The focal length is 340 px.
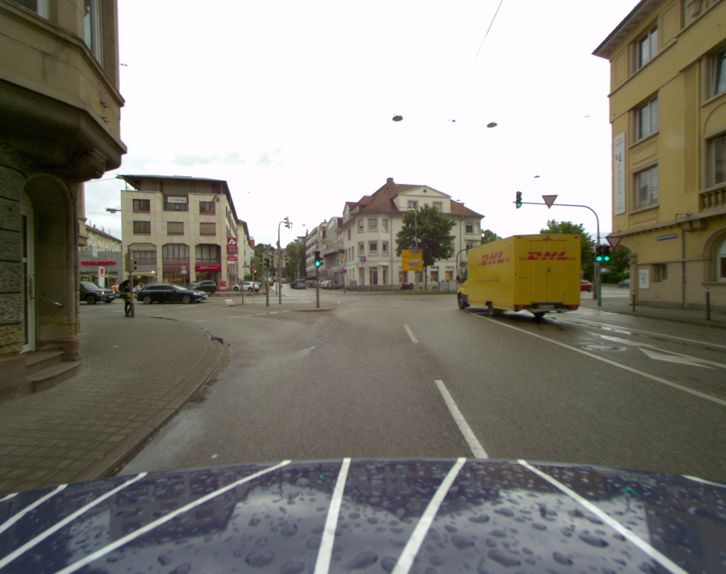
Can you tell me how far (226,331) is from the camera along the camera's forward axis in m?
11.3

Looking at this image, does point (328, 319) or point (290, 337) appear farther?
point (328, 319)

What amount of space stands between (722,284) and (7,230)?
19780 millimetres

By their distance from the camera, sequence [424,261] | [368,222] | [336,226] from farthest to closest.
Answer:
[336,226] → [368,222] → [424,261]

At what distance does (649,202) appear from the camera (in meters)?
17.2

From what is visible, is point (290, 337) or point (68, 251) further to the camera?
point (290, 337)

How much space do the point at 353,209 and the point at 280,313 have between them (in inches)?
1593

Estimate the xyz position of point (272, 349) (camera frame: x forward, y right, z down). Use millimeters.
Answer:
(8235, -2226, 1528)

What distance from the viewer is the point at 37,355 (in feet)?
16.8

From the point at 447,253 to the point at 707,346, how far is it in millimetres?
36348

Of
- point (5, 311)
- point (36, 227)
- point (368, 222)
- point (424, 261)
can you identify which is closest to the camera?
point (5, 311)

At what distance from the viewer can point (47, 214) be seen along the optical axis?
5147 millimetres

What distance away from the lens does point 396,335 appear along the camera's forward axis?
955cm

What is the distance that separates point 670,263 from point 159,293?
28.7 meters

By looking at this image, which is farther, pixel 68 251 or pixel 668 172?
pixel 668 172

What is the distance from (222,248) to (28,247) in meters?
50.3

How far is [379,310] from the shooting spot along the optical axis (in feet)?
53.9

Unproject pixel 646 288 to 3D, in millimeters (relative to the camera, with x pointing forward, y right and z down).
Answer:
(16815, 13405, 103)

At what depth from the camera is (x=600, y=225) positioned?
1777 cm

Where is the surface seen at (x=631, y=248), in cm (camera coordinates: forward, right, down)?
(1817, 1373, -196)

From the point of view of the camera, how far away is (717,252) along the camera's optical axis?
13.6 metres

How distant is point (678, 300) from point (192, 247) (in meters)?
50.0

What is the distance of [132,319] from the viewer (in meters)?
14.6
